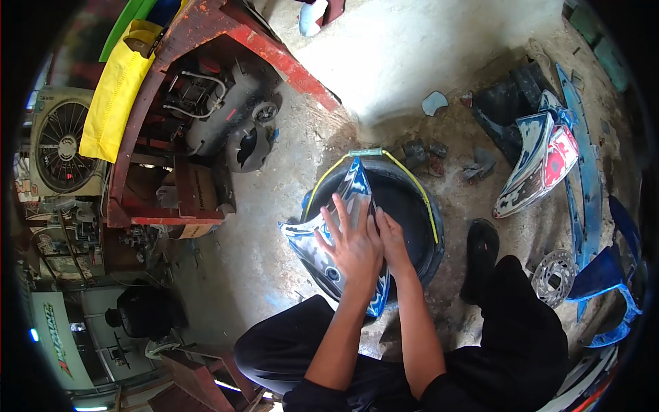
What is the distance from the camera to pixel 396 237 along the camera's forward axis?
0.391m

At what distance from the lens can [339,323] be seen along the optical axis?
1.053 ft

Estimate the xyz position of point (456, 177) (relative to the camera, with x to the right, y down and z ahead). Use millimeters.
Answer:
(385, -111, 572)

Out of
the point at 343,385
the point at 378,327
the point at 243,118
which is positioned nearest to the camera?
the point at 343,385

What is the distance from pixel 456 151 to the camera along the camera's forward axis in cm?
56.1

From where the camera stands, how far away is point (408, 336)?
0.329 metres

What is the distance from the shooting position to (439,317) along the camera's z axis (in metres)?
0.592

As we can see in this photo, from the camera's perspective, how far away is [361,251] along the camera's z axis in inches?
13.94

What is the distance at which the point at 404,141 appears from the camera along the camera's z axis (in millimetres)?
640

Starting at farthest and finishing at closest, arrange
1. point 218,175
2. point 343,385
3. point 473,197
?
point 218,175, point 473,197, point 343,385

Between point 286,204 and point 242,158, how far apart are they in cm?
35.6

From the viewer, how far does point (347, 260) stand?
364mm

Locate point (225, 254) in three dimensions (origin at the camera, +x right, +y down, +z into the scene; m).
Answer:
(-0.603, 0.233, 1.051)

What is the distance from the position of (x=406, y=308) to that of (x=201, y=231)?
990 mm

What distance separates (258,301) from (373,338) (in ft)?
1.946

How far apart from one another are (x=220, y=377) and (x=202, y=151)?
5.556 feet

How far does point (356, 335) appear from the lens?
12.15 inches

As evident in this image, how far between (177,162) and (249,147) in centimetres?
37.7

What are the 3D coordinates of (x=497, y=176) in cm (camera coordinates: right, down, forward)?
(51.5, -11.3, 50.7)

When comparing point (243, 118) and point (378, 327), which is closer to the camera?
point (378, 327)

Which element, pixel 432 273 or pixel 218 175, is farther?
pixel 218 175

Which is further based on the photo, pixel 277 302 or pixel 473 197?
pixel 277 302

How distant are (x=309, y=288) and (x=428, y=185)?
0.602 meters
